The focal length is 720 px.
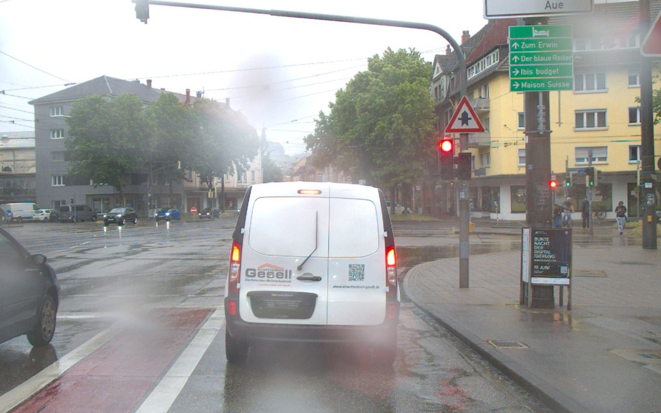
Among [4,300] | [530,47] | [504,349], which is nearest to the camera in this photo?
[4,300]

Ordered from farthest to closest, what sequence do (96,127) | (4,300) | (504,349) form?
(96,127)
(504,349)
(4,300)

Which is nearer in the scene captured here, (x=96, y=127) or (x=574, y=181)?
(x=574, y=181)

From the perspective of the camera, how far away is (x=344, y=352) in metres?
7.02

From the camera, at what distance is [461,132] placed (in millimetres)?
14856

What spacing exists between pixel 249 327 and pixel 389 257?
1464 millimetres

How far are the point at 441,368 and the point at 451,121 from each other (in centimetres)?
880

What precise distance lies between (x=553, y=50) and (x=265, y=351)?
727 centimetres

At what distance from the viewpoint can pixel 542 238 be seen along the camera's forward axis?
1166cm

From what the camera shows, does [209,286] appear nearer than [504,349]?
Yes

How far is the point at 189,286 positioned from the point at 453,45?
23.0 ft

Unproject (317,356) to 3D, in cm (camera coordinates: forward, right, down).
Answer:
(672, -12, 134)

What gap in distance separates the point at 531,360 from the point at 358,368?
1.78 meters

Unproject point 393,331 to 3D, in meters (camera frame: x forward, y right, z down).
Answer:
(6.84, 0.60, 1.14)

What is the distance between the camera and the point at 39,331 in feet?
25.8

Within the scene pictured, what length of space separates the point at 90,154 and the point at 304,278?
7340 centimetres

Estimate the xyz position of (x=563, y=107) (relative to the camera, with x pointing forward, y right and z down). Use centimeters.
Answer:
(1161, 375, -151)

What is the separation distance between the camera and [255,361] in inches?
264

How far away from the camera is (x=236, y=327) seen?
679 cm

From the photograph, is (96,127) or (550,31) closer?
(550,31)

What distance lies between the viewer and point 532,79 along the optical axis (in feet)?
38.0

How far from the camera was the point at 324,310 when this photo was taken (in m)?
6.81

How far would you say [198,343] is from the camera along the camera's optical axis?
8.20 meters
